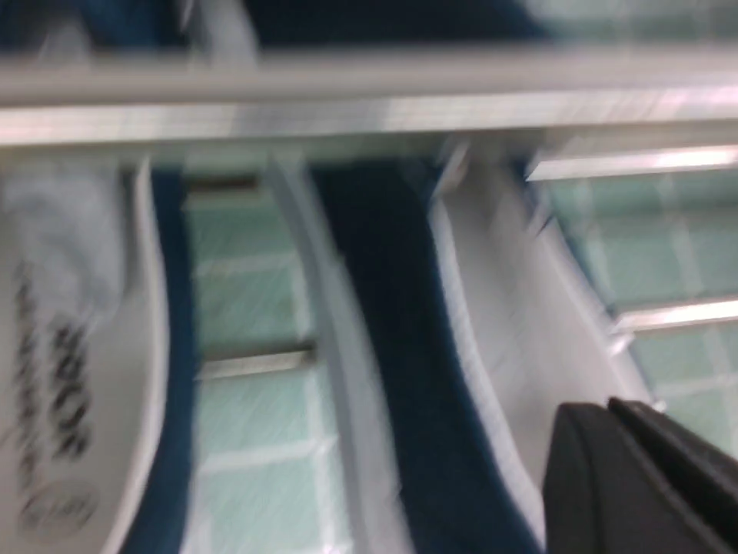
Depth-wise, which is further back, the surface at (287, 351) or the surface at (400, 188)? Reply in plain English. My answer is the surface at (287, 351).
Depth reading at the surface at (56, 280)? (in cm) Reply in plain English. Its depth is about 17.5 cm.
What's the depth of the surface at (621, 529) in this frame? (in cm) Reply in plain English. 8.6 cm or so.
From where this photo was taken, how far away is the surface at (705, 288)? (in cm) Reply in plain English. The depth is 34.7 cm.
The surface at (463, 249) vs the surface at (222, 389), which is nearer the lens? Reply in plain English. Going with the surface at (463, 249).
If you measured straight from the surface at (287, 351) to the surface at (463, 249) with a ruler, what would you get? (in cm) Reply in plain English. Around 12.2 cm, point to point.
